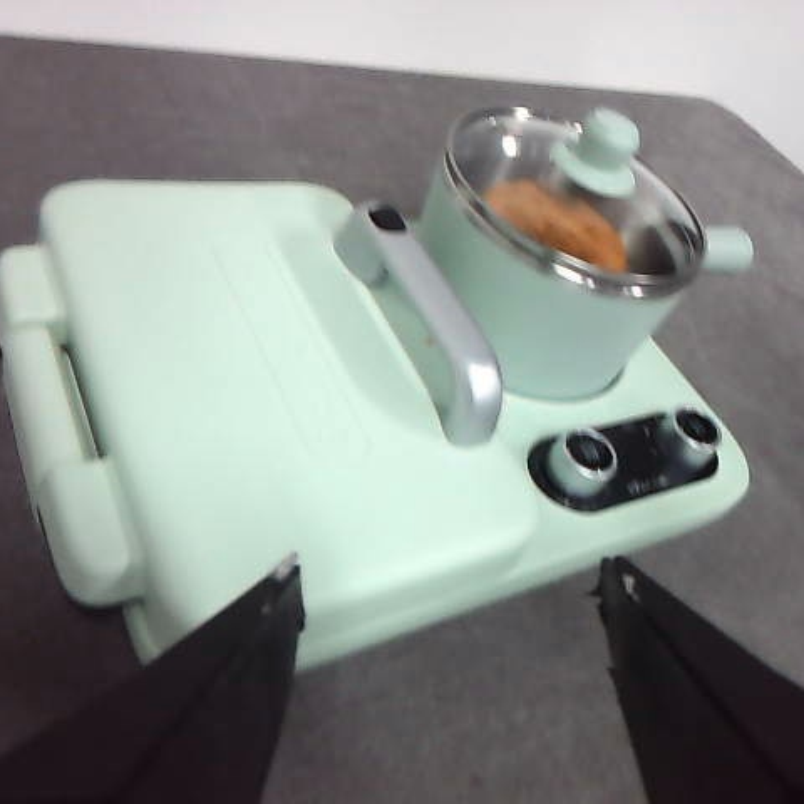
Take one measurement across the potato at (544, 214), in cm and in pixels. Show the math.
Physical size ≈ 8.5 cm
Endpoints: (489, 189), (626, 252)
Apparent size = √((626 - 489)² + (252 - 189)²) = 151 px
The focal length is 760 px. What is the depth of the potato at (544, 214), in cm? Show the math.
Depth = focal length × physical size / apparent size = 760 × 8.5 / 151 = 42.8 cm
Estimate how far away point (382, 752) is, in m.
0.33
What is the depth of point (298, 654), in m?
0.30
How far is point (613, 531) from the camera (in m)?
0.38
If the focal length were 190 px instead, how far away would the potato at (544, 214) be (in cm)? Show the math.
Depth = focal length × physical size / apparent size = 190 × 8.5 / 151 = 10.7 cm
